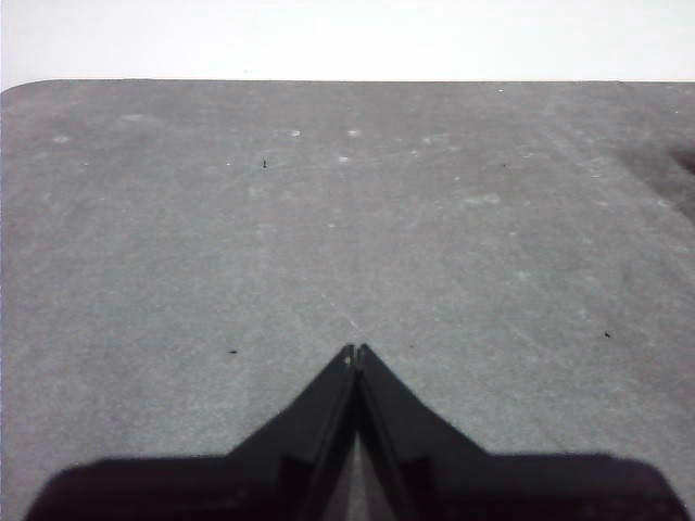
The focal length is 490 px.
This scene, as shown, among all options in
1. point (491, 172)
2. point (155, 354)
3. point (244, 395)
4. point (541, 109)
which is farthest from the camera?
point (541, 109)

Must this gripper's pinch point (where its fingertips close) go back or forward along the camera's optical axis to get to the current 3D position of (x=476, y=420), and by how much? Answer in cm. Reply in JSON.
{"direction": "forward", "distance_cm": 10.9}

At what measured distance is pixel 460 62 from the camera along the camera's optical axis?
0.685 metres

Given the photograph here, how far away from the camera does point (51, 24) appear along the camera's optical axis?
23.67 inches

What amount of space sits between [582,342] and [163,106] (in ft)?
1.685

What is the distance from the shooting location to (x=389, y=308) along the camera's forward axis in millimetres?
305

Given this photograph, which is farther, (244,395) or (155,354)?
(155,354)

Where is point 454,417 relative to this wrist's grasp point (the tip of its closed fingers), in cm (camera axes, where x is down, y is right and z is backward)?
(5.0, 4.8, -10.9)

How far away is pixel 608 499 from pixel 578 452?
20.3 centimetres

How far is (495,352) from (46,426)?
229 mm

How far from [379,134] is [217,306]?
1.012 ft

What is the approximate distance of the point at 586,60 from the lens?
70.3 cm

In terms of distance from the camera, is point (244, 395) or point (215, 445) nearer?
point (215, 445)

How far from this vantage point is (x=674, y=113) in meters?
0.622

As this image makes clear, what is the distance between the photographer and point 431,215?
0.400 m

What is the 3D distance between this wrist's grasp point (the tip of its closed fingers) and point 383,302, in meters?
0.178

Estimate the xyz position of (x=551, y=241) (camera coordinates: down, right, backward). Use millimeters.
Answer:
(-15, 148, -374)

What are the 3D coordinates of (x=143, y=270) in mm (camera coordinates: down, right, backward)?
(6, -140, -327)

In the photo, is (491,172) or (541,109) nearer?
(491,172)

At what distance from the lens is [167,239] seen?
1.173 ft

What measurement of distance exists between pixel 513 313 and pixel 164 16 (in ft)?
1.833

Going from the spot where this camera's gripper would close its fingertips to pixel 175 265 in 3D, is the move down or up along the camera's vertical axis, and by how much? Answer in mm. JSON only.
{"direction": "up", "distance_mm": 24}

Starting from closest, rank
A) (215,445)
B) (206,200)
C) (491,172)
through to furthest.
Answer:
(215,445) < (206,200) < (491,172)

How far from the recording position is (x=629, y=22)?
67.4 centimetres

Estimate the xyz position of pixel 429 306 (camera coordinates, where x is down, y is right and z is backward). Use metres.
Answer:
(0.028, 0.046, -0.309)

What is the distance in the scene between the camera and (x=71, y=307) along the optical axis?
0.295 meters
